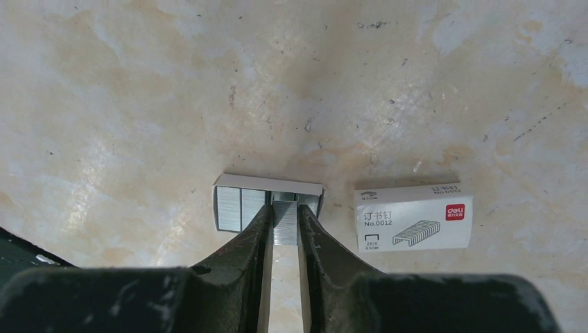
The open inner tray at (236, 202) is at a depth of 15.3 cm.
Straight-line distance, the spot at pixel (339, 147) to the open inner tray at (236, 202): 5.9 cm.
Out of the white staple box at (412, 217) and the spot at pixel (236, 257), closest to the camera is the spot at pixel (236, 257).
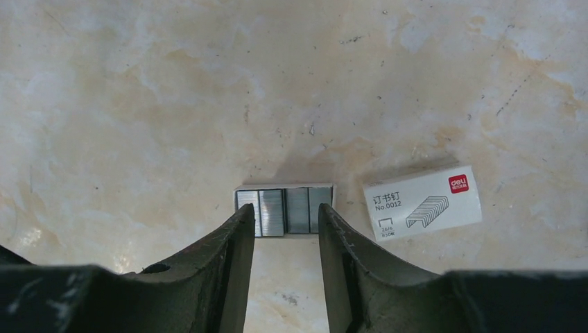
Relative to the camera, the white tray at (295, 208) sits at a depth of 17.0 cm.
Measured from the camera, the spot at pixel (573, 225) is 15.9 cm away.
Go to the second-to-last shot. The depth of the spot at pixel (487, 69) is 12.8 cm.
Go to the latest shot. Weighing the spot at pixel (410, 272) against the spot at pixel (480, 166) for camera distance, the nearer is the spot at pixel (410, 272).
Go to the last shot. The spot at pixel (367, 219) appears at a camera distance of 17.4 cm.
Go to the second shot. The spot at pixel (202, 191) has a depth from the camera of 18.6 cm.
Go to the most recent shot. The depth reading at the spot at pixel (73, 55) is 18.3 cm.
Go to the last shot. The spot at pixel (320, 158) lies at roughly 17.2 cm from the camera.
